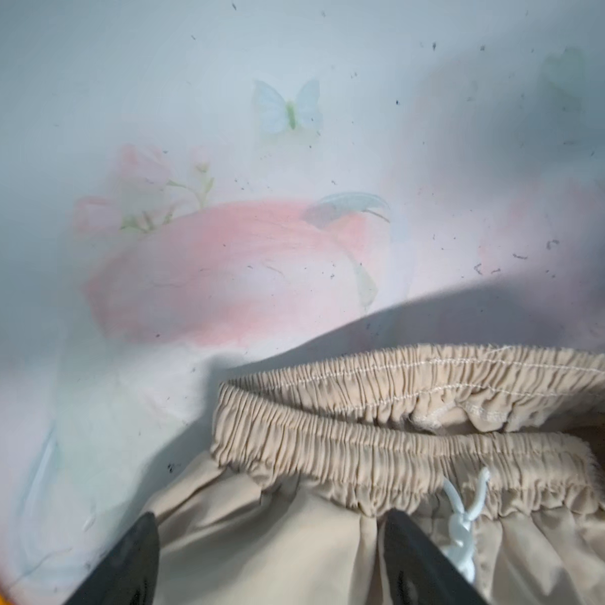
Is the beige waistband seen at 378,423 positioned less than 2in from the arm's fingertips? no
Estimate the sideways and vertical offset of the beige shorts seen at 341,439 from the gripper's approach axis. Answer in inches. 1.5 right and 1.6 down
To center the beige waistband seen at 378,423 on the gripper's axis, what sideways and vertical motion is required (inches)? 2.5 right and 1.7 down
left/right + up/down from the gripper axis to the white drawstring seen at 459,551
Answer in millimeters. 93 right and 77 down
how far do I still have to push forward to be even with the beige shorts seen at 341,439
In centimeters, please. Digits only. 7.0
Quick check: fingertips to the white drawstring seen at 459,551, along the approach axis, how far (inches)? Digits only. 1.5
